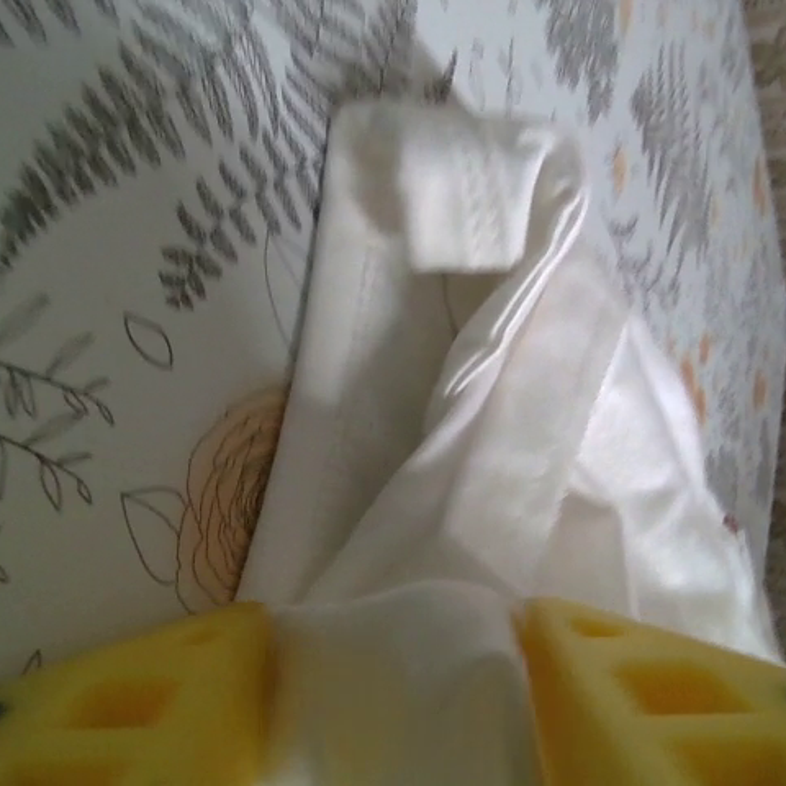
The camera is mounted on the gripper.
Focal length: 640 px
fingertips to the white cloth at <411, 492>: 0.02 meters.
